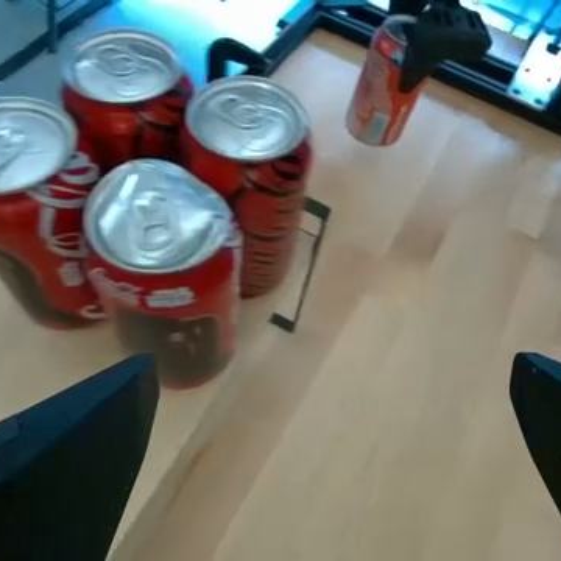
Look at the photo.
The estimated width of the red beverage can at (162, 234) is 6 centimeters.
